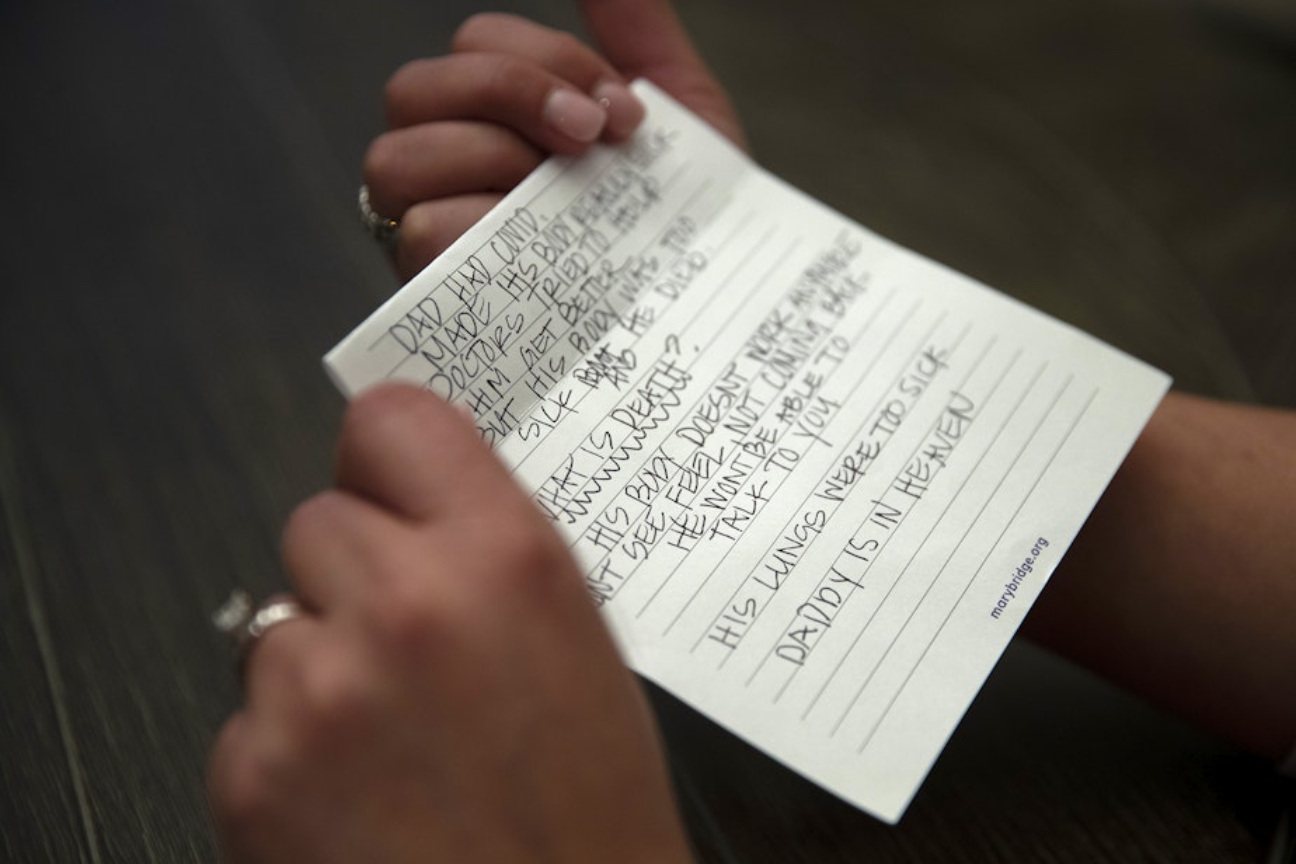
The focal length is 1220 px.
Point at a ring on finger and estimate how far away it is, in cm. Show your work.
Pixel: (251, 622)
Edges: (229, 638), (289, 596)
Span in the image = √((289 - 229)² + (638 - 596)²) = 73 px
Physical span ≈ 1.2 cm
Distance = focal length × physical span / span in the image = 1220 × 1.2 / 73 = 20.1 cm
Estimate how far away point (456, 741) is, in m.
0.180
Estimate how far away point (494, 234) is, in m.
0.252
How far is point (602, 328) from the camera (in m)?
0.258
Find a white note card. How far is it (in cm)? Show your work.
Pixel: (767, 439)
Edges: (473, 229), (1020, 615)
Span in the image = √((1020 - 473)² + (615 - 229)²) = 669 px
Physical span ≈ 13.6 cm
Distance = focal length × physical span / span in the image = 1220 × 13.6 / 669 = 24.8 cm
